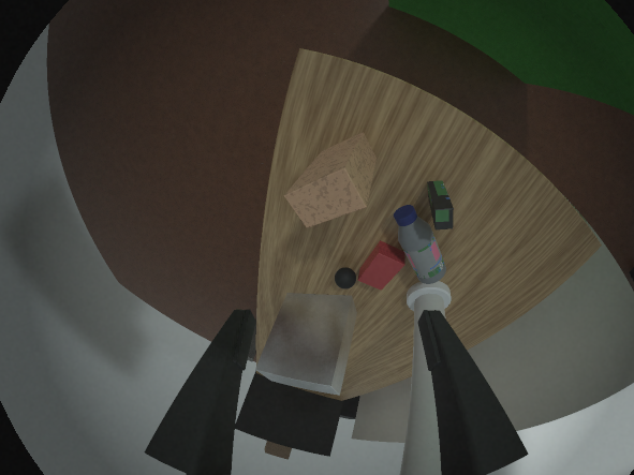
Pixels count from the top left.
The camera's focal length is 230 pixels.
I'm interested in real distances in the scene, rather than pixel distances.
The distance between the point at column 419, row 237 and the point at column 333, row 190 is 16 centimetres.
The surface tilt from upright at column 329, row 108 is 90°.
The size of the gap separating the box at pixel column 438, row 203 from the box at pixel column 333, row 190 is 7 centimetres.
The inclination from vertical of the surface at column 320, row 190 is 90°.
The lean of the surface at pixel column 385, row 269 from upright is 90°.
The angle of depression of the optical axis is 47°.
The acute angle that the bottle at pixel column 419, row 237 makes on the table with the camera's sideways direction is 53°.
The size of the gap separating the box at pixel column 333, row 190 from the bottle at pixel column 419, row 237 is 7 centimetres.
